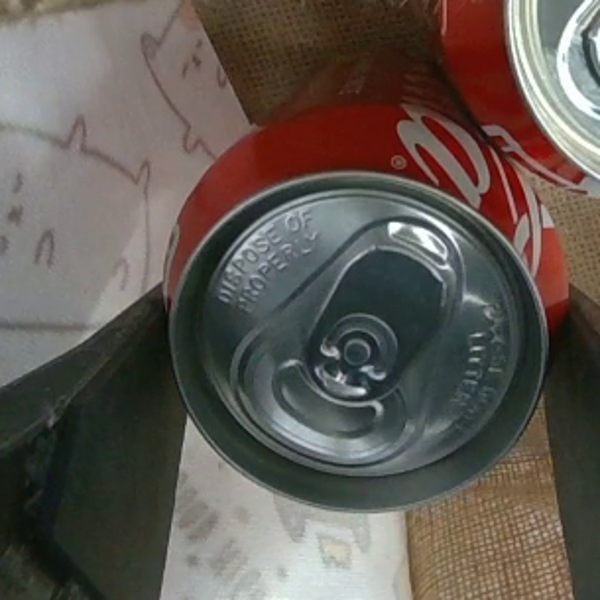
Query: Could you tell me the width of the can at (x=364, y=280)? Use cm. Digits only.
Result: 5.8
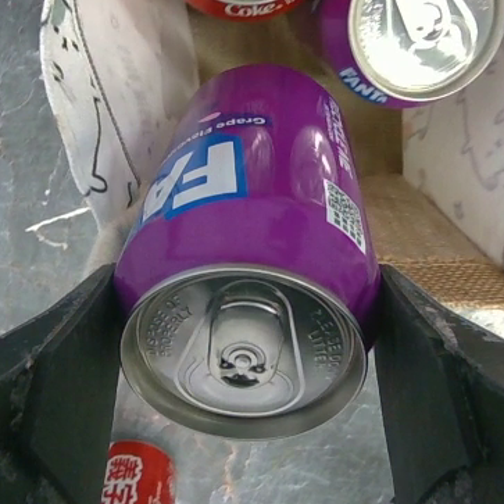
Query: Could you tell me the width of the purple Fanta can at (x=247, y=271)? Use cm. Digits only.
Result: 5.6
